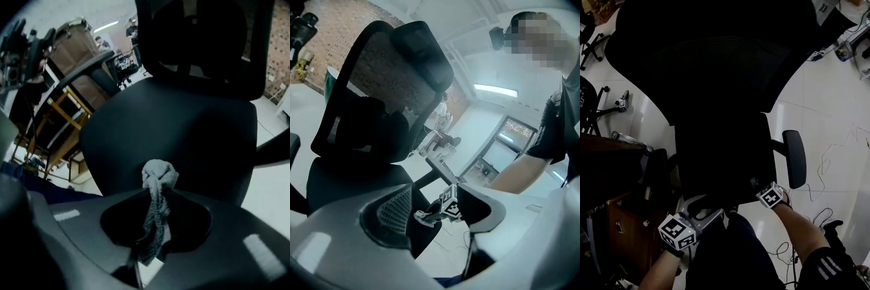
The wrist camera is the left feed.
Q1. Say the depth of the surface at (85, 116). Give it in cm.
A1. 63 centimetres

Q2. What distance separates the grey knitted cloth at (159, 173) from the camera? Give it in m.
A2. 0.11 metres

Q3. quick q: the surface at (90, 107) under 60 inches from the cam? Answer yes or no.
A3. Yes

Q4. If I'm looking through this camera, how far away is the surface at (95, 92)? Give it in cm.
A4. 58 centimetres

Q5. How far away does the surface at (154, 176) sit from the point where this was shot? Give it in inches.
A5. 4 inches

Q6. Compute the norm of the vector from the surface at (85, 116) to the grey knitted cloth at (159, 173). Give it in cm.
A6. 77 centimetres

